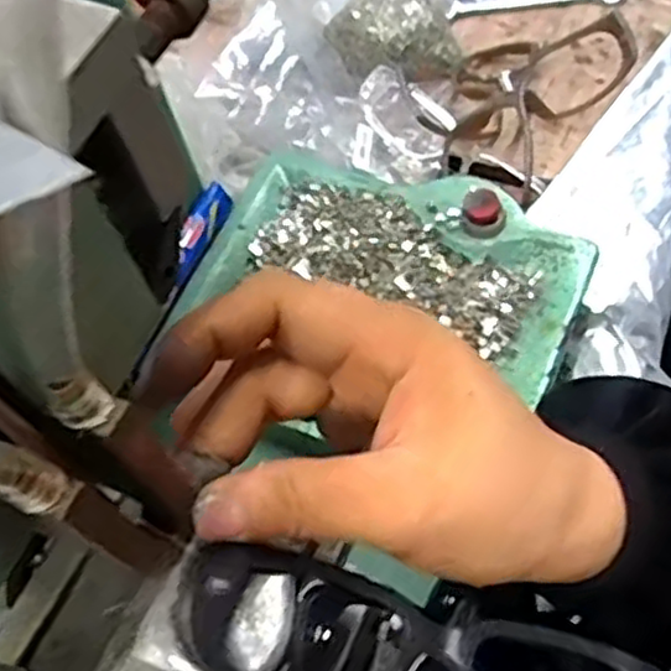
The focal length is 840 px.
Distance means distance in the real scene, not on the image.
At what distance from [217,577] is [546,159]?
451 millimetres

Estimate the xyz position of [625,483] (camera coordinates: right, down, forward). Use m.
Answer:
(0.089, 0.045, 0.248)

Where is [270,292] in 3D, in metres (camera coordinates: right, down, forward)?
(-0.017, -0.011, 0.226)

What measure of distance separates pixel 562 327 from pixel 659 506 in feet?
0.621

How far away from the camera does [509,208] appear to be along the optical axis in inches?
18.06

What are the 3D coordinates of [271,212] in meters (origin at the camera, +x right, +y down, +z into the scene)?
(-0.036, -0.070, 0.485)

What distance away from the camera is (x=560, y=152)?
595mm

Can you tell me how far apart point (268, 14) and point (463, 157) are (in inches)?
6.31

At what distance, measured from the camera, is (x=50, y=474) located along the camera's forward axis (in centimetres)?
15.0

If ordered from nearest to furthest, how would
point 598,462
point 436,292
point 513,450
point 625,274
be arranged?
point 513,450, point 598,462, point 436,292, point 625,274

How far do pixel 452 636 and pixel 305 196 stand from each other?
30.1 cm

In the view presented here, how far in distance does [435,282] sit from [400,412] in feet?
0.708

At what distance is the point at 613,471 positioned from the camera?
251 mm

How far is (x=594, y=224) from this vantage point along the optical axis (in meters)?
0.514

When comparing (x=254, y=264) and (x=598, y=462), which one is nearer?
(x=598, y=462)

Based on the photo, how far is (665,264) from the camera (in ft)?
1.684

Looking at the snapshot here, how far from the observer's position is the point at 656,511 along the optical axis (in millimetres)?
242

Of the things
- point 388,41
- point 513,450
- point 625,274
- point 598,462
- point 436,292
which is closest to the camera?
point 513,450

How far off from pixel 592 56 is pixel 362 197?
0.316 m

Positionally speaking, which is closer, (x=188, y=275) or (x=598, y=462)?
(x=598, y=462)

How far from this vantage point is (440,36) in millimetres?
643

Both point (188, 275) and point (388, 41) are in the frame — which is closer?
point (188, 275)

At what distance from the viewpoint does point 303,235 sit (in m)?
0.468
